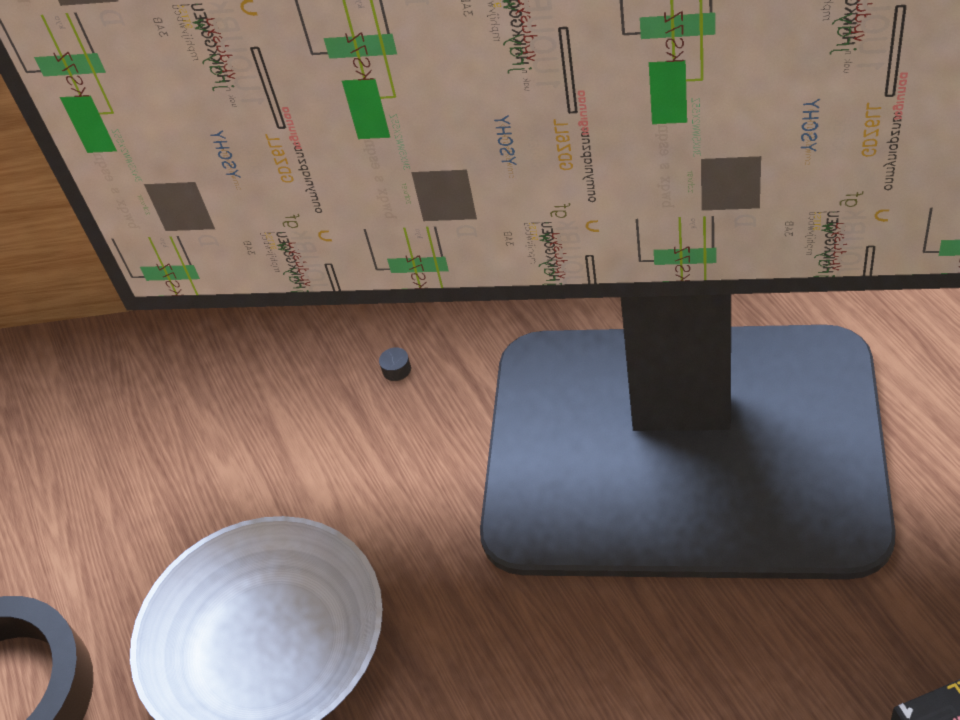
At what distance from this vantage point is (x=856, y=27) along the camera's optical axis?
48.7 centimetres

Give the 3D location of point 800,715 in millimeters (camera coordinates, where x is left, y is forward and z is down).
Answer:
(-155, 606, 172)

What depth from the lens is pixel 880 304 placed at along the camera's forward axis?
76.4 centimetres

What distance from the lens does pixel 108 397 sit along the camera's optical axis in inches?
31.82

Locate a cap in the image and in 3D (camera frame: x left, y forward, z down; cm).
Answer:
[395, 364], at (5.2, 77.5, 0.3)

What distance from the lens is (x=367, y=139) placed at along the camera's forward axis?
0.556 m

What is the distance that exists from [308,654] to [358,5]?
0.340m

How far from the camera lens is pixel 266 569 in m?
0.697

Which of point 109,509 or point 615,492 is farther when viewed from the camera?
point 109,509

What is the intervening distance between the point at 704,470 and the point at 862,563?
0.321 ft

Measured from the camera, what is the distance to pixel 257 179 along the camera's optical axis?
0.581 m

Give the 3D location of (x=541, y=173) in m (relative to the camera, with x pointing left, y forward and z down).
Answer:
(-0.027, 0.561, -0.083)

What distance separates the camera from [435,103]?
537 mm

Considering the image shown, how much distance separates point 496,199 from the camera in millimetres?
576

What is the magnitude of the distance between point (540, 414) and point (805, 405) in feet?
0.495

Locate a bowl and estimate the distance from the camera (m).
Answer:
[257, 625], 0.678 m

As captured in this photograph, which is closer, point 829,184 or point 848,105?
point 848,105

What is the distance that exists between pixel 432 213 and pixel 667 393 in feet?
0.600
